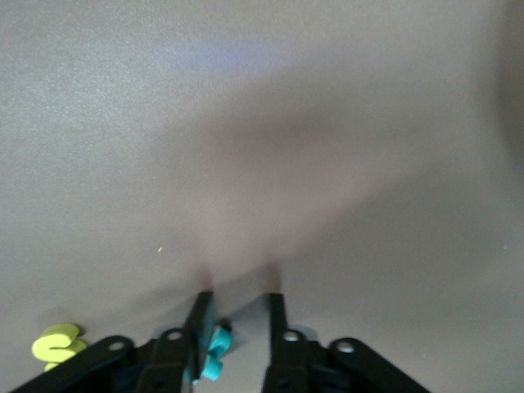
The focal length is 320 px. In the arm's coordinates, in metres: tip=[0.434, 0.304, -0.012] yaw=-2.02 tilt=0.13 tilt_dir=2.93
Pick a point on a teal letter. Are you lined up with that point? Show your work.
Teal letter: at (215, 353)
Where the gripper would land: (243, 313)
Gap right in the image ≈ -0.014 m
Gap up in the image ≈ -0.015 m
Image right, in the arm's axes = (cos(yaw), sin(yaw)) = (cos(-2.02), sin(-2.02)) = (-0.434, -0.901)
Image up, in the arm's axes = (-sin(yaw), cos(yaw)) = (0.901, -0.434)
Move = gap right * image right + gap up * image up = -0.014 * (-0.434, -0.901) + (-0.015) * (0.901, -0.434) = (-0.007, 0.019) m
Goal = tip + move = (0.434, 0.304) + (-0.007, 0.019) = (0.427, 0.323) m
Length of the move = sqrt((-0.007)^2 + 0.019^2) = 0.02025 m
Lined up (within 0.02 m)? 0.02025 >= 0.02, so no
